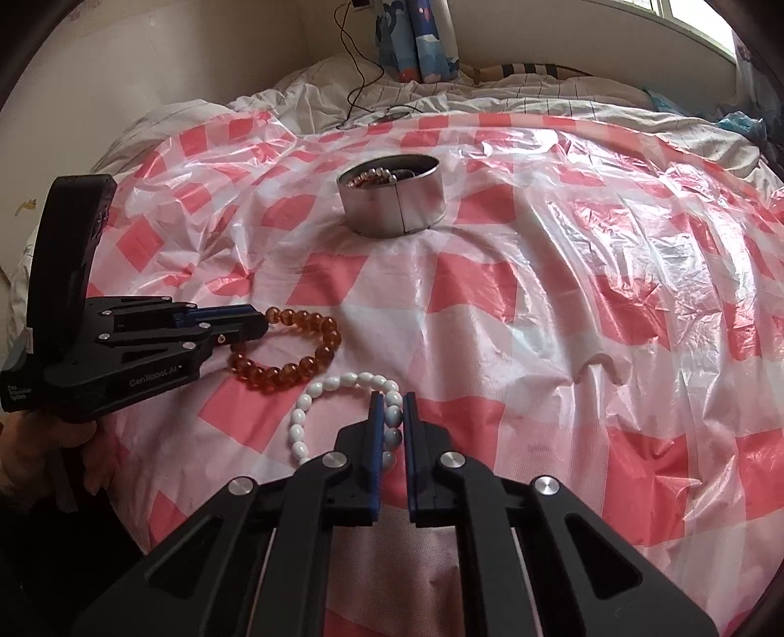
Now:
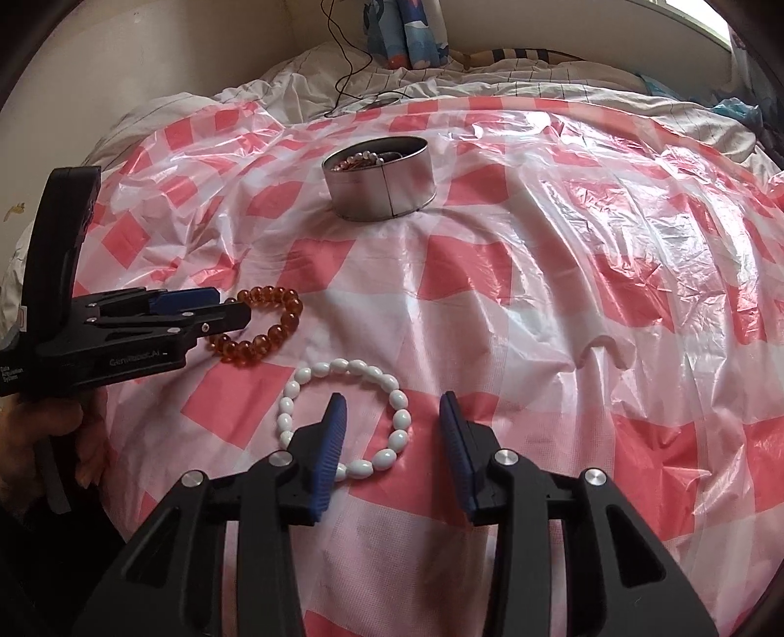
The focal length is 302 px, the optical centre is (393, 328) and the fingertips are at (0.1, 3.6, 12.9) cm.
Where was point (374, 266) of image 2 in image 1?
[387, 282]
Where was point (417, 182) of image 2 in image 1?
[428, 200]
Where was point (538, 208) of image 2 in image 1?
[544, 230]
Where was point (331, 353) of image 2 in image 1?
[345, 366]
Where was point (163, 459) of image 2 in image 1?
[178, 460]
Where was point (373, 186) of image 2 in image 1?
[387, 204]
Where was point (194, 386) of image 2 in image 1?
[210, 391]
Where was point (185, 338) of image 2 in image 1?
[200, 353]
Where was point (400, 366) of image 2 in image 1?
[411, 378]
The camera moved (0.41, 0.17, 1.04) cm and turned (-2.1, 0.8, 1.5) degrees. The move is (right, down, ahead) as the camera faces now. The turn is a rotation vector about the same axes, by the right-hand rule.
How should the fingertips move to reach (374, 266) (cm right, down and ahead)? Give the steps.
In image 1: (387, 282)
Lens distortion: small
Corrected for the turn = (387, 282) rotated by (2.1, -0.8, -1.5) degrees = (381, 271)
Disparity in x = 381 - 374 = 7 px, too small to triangulate
Depth ≈ 19.0 cm
Right of the camera = (x - centre x) × depth / focal length = (374 - 393) × 19.0 / 302 = -1.2 cm
Down from the camera = (y - centre y) × depth / focal length = (266 - 328) × 19.0 / 302 = -3.9 cm
Offset = (right, down, depth) - fingertips = (-1.2, -3.9, 19.0) - (0.1, 3.6, 12.9) = (-1.3, -7.5, 6.1) cm
If I closed now, would that point be between the fingertips? no
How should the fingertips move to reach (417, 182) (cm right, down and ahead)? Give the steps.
In image 1: (428, 200)
Lens distortion: small
Corrected for the turn = (428, 200) rotated by (2.1, -0.8, -1.5) degrees = (421, 186)
Disparity in x = 421 - 417 = 4 px, too small to triangulate
Depth ≈ 22.7 cm
Right of the camera ≈ 2.0 cm
Down from the camera ≈ -12.0 cm
Offset = (right, down, depth) - fingertips = (2.0, -12.0, 22.7) - (0.1, 3.6, 12.9) = (1.9, -15.6, 9.8) cm
If I closed now, would that point be between the fingertips? no
